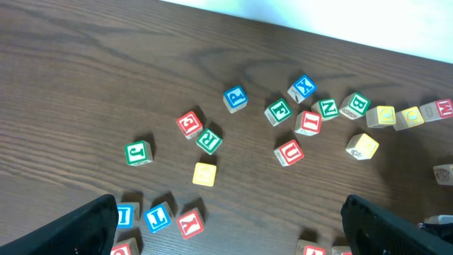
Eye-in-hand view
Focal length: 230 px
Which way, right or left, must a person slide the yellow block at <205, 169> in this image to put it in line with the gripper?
right

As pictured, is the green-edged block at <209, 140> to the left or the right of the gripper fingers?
left

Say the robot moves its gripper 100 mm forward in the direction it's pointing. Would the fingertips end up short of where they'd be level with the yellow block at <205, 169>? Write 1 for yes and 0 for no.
1

